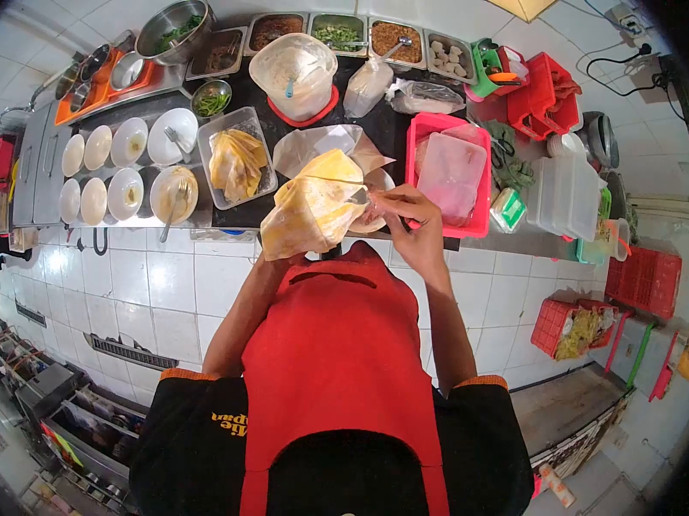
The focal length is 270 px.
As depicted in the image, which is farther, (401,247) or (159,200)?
(159,200)

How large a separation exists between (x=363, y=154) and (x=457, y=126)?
0.885 feet

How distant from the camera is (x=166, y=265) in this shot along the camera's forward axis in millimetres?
1522

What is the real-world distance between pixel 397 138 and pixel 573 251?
2.945 ft

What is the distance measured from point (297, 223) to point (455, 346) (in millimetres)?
320

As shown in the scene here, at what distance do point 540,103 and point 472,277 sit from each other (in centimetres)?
135.5

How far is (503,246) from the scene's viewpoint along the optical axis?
765mm

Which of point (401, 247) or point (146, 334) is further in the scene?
point (146, 334)

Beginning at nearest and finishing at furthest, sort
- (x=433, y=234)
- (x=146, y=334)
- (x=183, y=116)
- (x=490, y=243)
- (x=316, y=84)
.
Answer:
(x=433, y=234)
(x=316, y=84)
(x=183, y=116)
(x=490, y=243)
(x=146, y=334)

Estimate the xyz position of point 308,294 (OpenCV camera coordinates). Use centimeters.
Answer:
(-5.7, 5.8, 42.1)

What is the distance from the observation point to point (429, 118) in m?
0.570

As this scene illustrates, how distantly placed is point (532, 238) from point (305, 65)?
2.882ft

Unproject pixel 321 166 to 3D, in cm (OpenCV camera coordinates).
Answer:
(-3.1, -12.7, 35.3)

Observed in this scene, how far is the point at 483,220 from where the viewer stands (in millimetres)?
625

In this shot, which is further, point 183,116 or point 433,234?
point 183,116

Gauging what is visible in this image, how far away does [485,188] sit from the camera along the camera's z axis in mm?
610

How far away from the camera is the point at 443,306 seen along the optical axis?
38.3cm

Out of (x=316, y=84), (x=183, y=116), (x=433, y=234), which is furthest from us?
(x=183, y=116)

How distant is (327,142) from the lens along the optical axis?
61.5 cm

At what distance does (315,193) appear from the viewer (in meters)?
0.361

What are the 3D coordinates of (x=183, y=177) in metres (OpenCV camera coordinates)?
(-0.432, -0.222, 0.600)

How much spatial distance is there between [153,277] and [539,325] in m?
3.057

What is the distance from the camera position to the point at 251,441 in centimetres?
19.2
